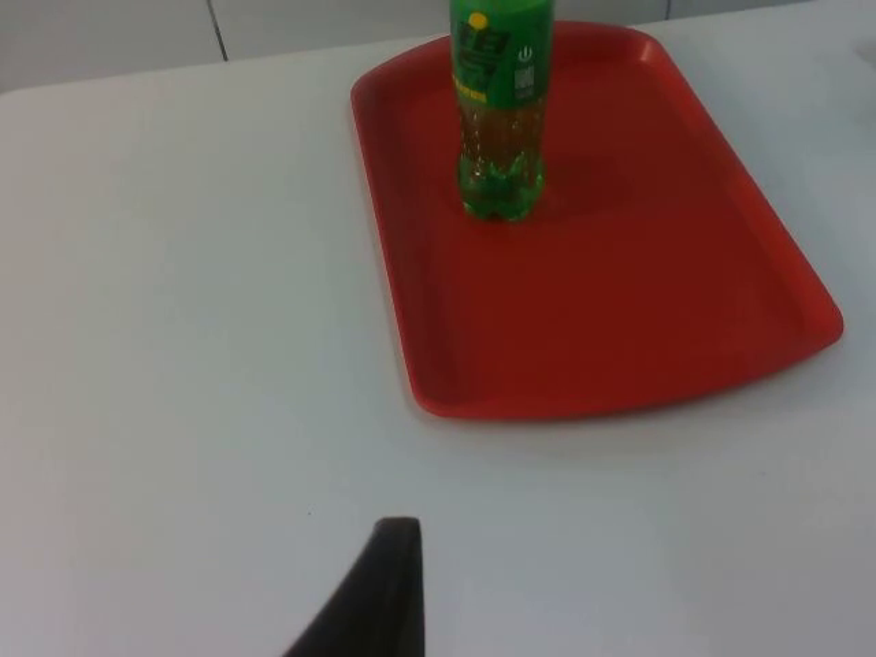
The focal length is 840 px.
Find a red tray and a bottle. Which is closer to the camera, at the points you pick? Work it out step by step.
Red tray: at (654, 284), depth ≈ 53.2 cm
Bottle: at (500, 37), depth ≈ 46.5 cm
Comparison: 46.5 < 53.2
Closer: bottle
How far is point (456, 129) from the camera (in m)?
0.645
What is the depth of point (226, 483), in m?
0.456
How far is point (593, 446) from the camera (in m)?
0.460
